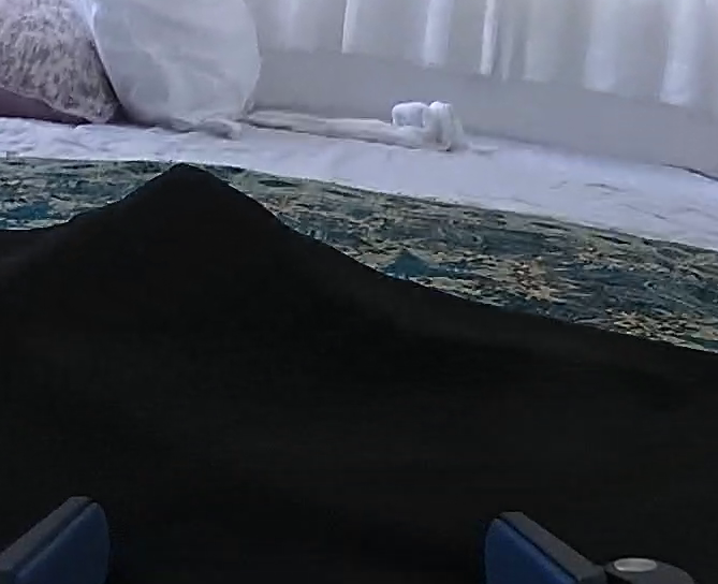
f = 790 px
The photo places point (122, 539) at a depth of 15.3 cm.
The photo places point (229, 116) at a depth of 117.6 cm.
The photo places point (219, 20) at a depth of 122.1 cm.
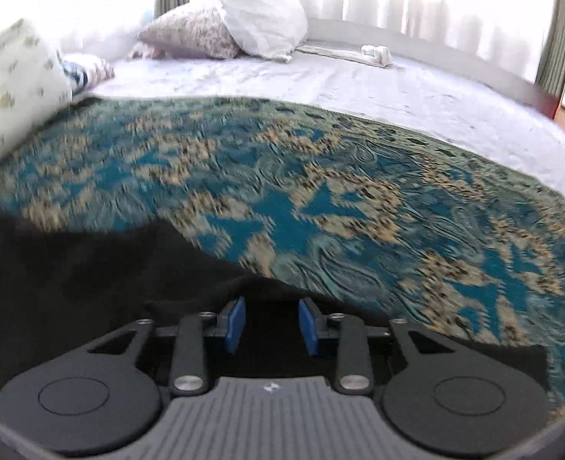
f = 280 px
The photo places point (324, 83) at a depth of 61.9 cm.
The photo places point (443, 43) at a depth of 105.3 cm.
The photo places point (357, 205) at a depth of 27.8 cm.
